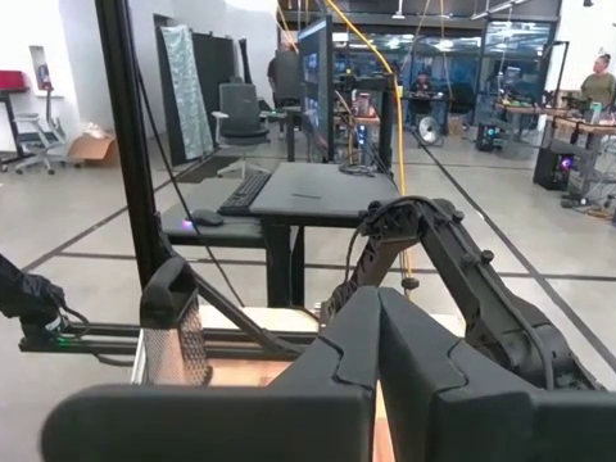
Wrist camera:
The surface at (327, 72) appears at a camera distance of 1.14 metres.
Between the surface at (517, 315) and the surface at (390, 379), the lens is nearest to the surface at (390, 379).
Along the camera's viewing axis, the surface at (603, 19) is 5.25 metres out.
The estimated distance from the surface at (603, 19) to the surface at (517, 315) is 6.86 metres.
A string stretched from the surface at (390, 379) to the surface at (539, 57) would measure 7.30 metres.
